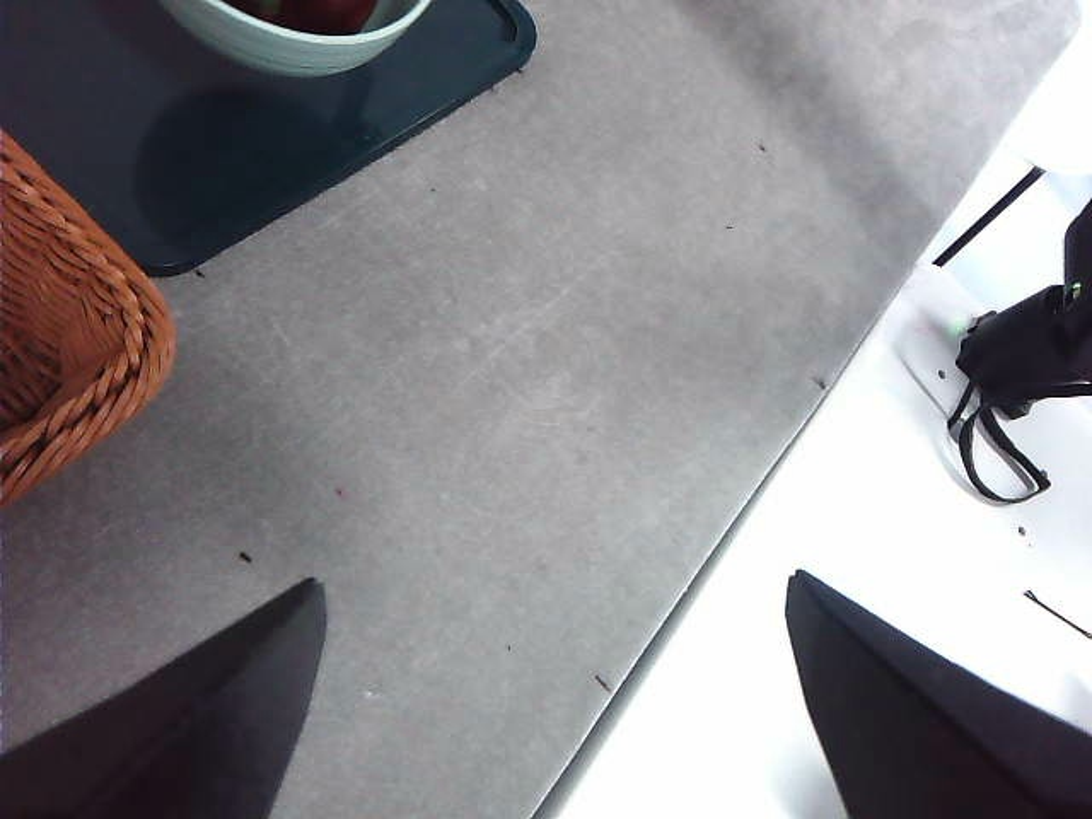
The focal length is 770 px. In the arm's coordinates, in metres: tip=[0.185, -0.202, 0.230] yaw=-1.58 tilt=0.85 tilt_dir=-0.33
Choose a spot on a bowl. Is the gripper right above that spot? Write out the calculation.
Bowl: pixel (275, 50)
Where the gripper would land: (380, 700)
Error right in the image ≈ -0.073 m
Error up in the image ≈ 0.216 m
Image right, in the arm's axes = (cos(yaw), sin(yaw)) = (cos(-1.58), sin(-1.58)) = (-0.009, -1.000)
Image up, in the arm's axes = (-sin(yaw), cos(yaw)) = (1.000, -0.009)
Move = error right × image right + error up × image up = -0.073 × (-0.009, -1.000) + 0.216 × (1.000, -0.009) = (0.217, 0.071) m
Target = tip + move = (0.185, -0.202) + (0.217, 0.071) = (0.402, -0.131) m
Length of the move = √(0.217² + 0.071²) = 0.228 m
Lined up (within 0.02 m)? 0.228 ≥ 0.02, so no
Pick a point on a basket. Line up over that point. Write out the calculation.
Basket: pixel (86, 323)
Where the gripper would land: (380, 700)
Error right in the image ≈ -0.118 m
Error up in the image ≈ 0.115 m
Image right, in the arm's axes = (cos(yaw), sin(yaw)) = (cos(-1.58), sin(-1.58)) = (-0.009, -1.000)
Image up, in the arm's axes = (-sin(yaw), cos(yaw)) = (1.000, -0.009)
Move = error right × image right + error up × image up = -0.118 × (-0.009, -1.000) + 0.115 × (1.000, -0.009) = (0.116, 0.117) m
Target = tip + move = (0.185, -0.202) + (0.116, 0.117) = (0.301, -0.085) m
Length of the move = √(0.116² + 0.117²) = 0.165 m
Lined up to begin with (within 0.02 m)? 0.165 ≥ 0.02, so no
